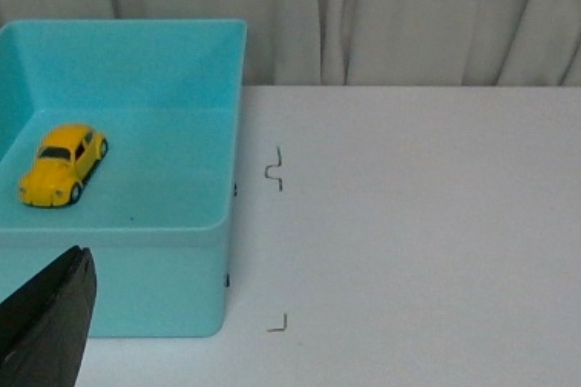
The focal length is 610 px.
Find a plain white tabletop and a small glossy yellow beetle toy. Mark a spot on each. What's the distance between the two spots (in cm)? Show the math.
Plain white tabletop: at (477, 252), depth ≈ 47.7 cm
Small glossy yellow beetle toy: at (63, 165), depth ≈ 48.9 cm
Gap in the image plane ≈ 33.4 cm
Depth gap = 48.9 - 47.7 = 1.2 cm
Straight-line distance = sqrt(gap in the image plane^2 + depth gap^2) = sqrt(33.4^2 + 1.2^2) = 33.4 cm
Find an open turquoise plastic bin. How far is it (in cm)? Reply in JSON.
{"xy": [201, 60], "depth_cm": 61.1}
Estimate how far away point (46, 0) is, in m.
0.604
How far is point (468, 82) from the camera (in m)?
0.683
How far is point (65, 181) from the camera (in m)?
0.487
